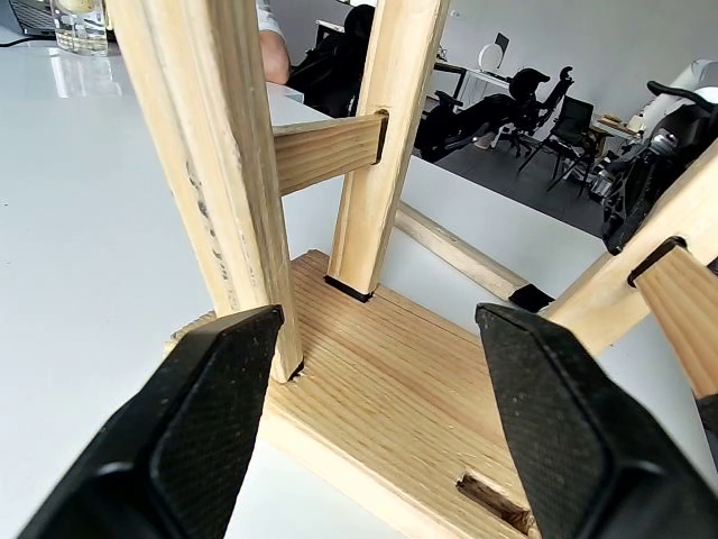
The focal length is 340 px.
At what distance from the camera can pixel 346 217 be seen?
23.0 centimetres

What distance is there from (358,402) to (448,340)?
0.09 meters

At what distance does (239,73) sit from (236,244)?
0.05 metres

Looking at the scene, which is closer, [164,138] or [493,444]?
[164,138]

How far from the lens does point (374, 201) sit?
0.22m

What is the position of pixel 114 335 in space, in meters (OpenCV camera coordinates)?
(-0.159, 0.028, 0.212)

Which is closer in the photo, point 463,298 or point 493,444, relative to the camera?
point 493,444

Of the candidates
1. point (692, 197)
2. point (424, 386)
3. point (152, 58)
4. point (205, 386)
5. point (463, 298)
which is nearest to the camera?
point (205, 386)

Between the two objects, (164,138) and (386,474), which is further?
(386,474)

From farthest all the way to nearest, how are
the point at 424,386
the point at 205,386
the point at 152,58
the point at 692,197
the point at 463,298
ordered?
the point at 463,298 → the point at 424,386 → the point at 692,197 → the point at 152,58 → the point at 205,386

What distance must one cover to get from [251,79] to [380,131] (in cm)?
10.3

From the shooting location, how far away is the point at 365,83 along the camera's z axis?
0.624ft

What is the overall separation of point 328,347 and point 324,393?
3.4 cm

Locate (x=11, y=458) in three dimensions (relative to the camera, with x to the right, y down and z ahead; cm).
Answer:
(-16.2, 7.6, 15.0)

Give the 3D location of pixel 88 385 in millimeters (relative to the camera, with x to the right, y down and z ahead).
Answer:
(-153, 51, 184)

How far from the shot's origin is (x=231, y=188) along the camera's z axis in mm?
110

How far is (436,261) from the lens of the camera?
1.222 feet

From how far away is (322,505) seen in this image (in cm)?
16.9

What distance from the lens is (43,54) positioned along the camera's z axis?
600mm

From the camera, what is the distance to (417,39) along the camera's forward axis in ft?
0.55

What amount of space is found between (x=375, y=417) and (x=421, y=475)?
0.122ft

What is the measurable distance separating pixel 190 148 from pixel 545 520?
0.13 meters

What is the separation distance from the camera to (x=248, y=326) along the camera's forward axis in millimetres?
82
